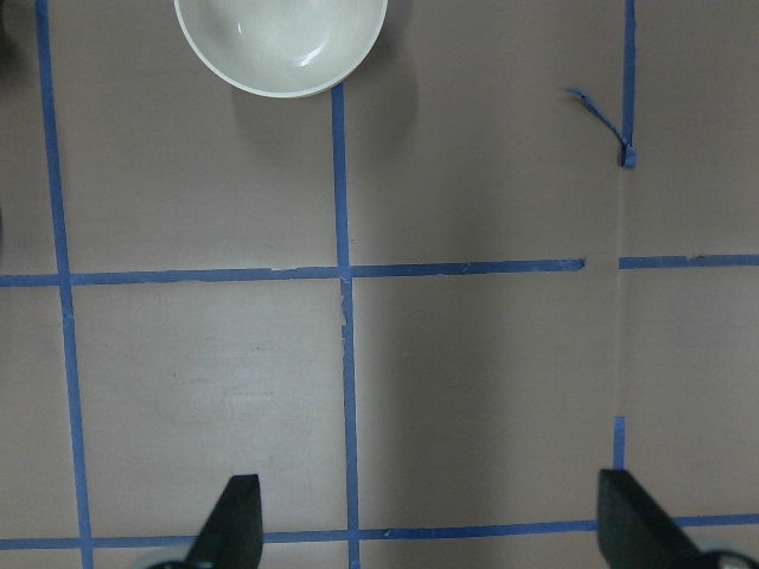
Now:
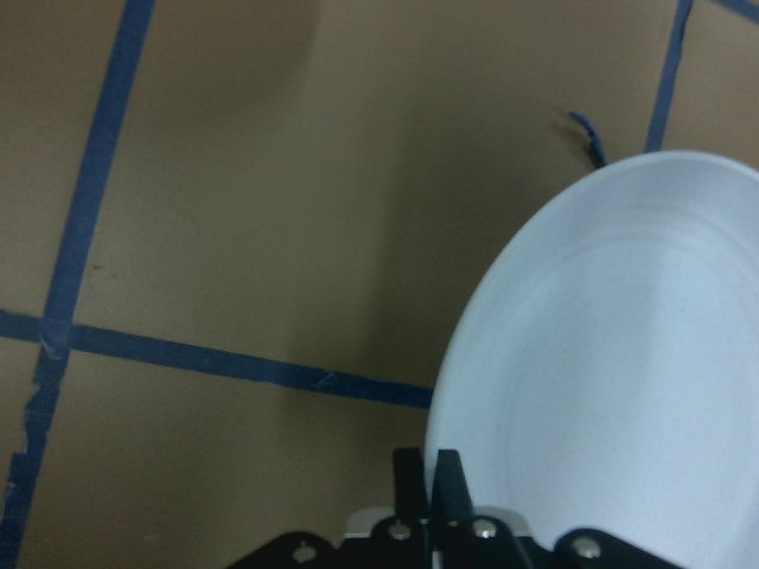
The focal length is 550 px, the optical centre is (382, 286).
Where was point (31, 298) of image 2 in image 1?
[330, 259]
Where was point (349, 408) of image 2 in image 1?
[482, 278]
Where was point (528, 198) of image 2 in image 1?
[554, 144]
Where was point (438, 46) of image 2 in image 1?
[482, 82]
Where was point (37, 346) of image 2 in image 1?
[339, 279]
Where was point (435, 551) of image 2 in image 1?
on the gripper
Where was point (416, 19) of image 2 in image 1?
[467, 72]
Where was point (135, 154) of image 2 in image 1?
[356, 185]
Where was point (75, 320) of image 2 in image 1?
[351, 264]
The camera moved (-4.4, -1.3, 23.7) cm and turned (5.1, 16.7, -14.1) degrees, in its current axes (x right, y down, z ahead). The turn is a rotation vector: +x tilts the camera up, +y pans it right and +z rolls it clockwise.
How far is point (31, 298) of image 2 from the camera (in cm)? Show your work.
Match in image 1: (330, 259)
Lens distortion: small
With the camera's turn undone = (330, 259) rotated by (-5.1, -16.7, 14.1) degrees = (163, 274)
Parallax in x = 163 − 31 = 132 px
Pixels from centre = 163 − 382 = -219 px
Depth = (focal length × move right − pixels from centre × move ahead) ÷ parallax = (550 × (-4.4) − (-219) × 23.7) ÷ 132 = (-2420 − (-5190.3)) ÷ 132 = 2770.3 ÷ 132 = 21.0 cm
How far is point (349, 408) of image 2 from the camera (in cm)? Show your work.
Match in image 1: (482, 278)
Lens distortion: small
With the camera's turn undone = (482, 278) rotated by (-5.1, -16.7, 14.1) degrees = (315, 332)
Parallax in y = 332 − 408 = -76 px
Pixels from centre = 332 − 286 = 46 px
Depth = (focal length × move down − pixels from centre × move ahead) ÷ parallax = (550 × (-1.3) − 46 × 23.7) ÷ (-76) = (-715 − 1090.2) ÷ (-76) = -1805.2 ÷ (-76) = 23.8 cm
